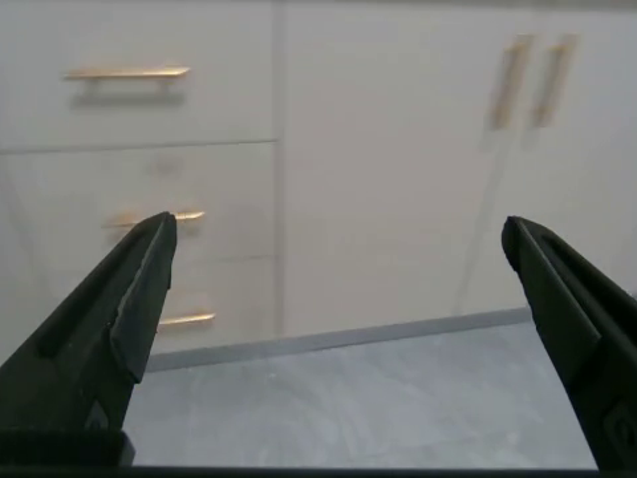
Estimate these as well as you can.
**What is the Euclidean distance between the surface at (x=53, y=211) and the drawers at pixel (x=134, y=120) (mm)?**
207 millimetres

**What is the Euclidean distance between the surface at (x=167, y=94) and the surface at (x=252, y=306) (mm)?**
447 millimetres

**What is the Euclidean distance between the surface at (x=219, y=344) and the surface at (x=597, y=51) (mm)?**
885 millimetres

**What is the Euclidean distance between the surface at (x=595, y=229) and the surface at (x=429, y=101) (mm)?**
542 millimetres

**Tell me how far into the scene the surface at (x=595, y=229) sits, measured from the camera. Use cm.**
95.4 centimetres

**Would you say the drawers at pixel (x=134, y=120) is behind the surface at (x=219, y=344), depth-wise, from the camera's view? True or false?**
false

